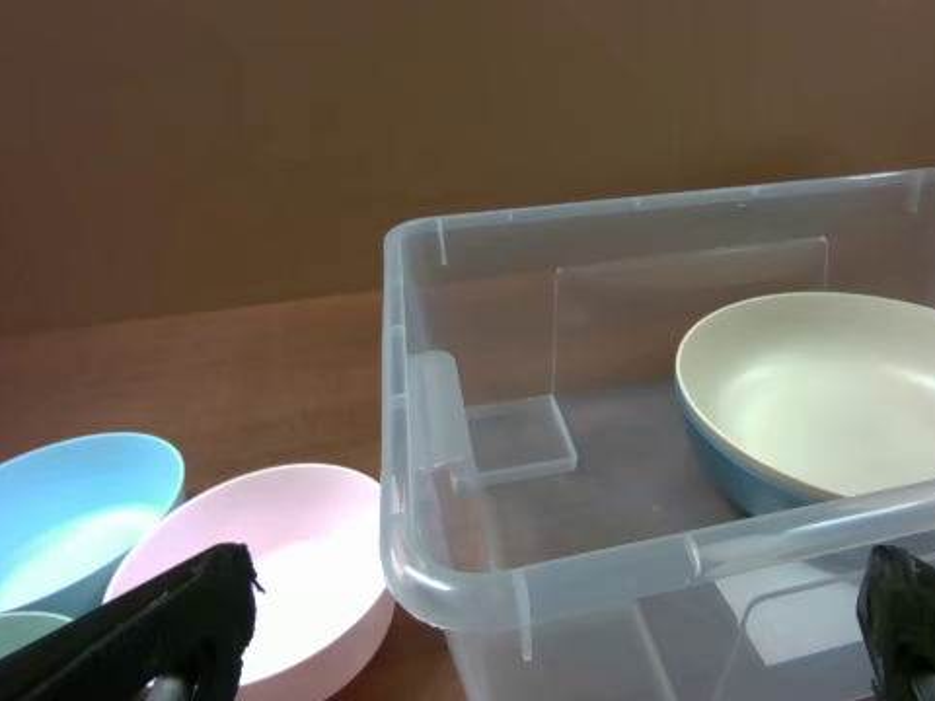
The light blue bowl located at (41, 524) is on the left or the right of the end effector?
left
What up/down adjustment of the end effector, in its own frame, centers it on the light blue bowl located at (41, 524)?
15.6 centimeters down
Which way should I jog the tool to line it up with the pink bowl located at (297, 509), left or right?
left
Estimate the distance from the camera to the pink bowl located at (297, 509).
about 31.2 centimeters
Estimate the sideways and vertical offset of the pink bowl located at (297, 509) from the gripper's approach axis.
13.1 centimeters left, then 13.5 centimeters down
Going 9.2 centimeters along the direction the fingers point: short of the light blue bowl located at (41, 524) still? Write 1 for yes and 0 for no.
1
